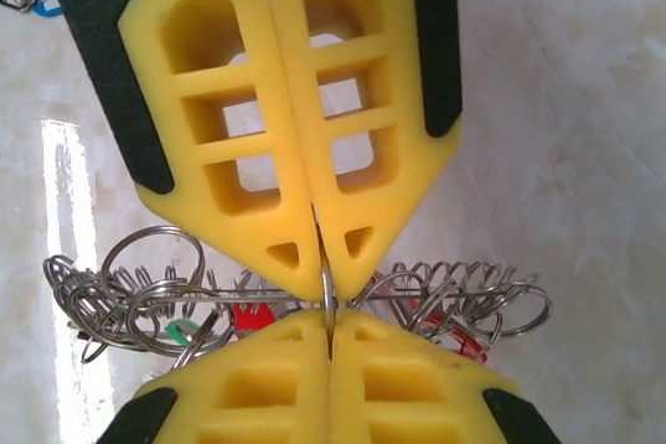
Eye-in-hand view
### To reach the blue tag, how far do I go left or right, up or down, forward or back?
left by 18.5 centimetres, up by 2.0 centimetres, forward by 25.9 centimetres

